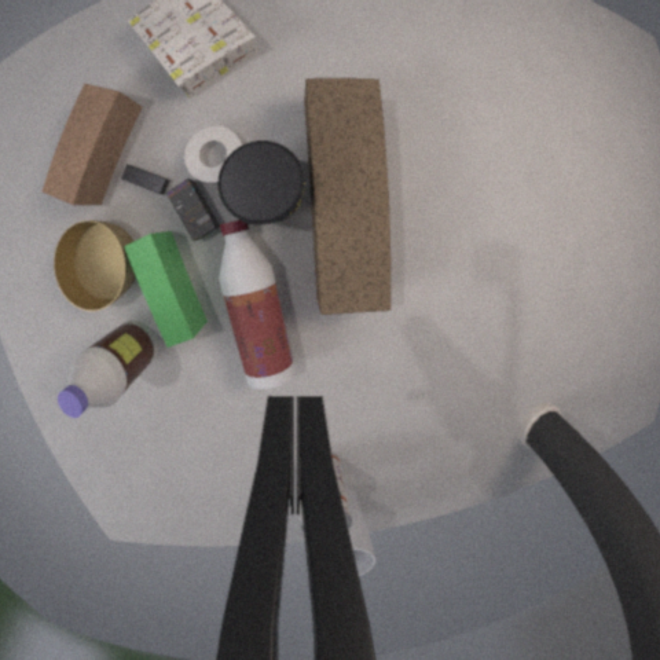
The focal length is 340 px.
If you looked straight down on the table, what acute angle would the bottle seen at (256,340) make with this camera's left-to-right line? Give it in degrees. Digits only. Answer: 80
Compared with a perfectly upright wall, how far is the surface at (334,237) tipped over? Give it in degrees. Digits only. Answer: 90
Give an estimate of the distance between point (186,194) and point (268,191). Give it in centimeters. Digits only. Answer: 12.8
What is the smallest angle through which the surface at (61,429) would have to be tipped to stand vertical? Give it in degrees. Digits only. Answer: 90
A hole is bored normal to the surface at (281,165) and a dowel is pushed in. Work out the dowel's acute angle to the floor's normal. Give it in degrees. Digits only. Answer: 0
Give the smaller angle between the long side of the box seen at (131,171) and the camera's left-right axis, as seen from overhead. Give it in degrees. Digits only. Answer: 28
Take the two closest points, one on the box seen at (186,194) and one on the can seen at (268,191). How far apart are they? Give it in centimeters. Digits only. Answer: 3.2
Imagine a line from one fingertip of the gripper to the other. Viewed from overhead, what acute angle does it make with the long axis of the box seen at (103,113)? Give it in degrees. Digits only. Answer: 64
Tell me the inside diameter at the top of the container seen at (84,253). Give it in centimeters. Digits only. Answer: 10.7
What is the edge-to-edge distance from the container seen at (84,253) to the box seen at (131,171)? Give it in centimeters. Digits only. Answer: 5.4
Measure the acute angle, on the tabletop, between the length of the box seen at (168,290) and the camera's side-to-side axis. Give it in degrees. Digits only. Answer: 73
